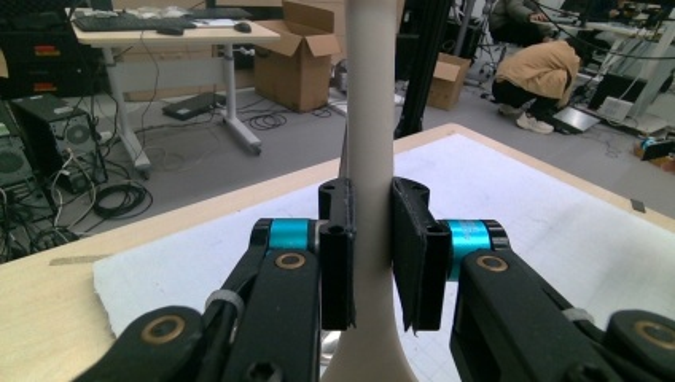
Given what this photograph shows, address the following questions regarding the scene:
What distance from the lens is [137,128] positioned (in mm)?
2038

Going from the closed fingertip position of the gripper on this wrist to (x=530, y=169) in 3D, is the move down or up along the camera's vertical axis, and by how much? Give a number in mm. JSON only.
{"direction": "up", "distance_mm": 54}

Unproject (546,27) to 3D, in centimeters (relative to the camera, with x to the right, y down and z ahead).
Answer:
(205.1, -160.3, 336.4)

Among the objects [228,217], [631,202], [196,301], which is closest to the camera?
[196,301]

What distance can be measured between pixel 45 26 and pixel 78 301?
8.089 ft

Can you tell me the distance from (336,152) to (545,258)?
165.9 cm

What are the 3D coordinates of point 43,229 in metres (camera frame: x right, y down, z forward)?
(-1.086, 0.144, 1.266)

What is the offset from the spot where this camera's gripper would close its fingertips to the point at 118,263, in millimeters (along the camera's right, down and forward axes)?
(-270, 79, 294)

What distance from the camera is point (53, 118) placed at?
1296mm

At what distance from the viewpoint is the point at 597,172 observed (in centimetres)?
236.3

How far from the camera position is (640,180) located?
92.08 inches

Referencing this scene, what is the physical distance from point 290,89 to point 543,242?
2.22 meters

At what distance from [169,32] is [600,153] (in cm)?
302.6

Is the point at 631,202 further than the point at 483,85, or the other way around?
the point at 483,85

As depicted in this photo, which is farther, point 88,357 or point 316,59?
point 316,59

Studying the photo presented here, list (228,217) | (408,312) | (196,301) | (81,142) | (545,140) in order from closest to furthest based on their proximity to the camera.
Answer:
(408,312) → (196,301) → (228,217) → (81,142) → (545,140)

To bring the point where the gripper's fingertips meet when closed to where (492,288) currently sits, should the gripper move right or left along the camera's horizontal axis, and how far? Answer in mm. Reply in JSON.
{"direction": "right", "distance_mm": 19}

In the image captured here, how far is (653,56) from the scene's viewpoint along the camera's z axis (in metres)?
3.17

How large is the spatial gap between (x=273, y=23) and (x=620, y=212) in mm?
2509

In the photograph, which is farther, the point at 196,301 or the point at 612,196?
the point at 612,196

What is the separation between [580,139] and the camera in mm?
2865

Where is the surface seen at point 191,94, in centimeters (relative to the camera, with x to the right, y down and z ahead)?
(-105.5, -69.6, 248.7)

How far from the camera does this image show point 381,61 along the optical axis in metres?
0.10

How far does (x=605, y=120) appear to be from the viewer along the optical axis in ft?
10.45

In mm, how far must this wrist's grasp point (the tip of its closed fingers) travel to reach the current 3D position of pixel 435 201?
513

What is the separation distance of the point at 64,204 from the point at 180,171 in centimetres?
48.8

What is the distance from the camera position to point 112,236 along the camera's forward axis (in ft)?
1.49
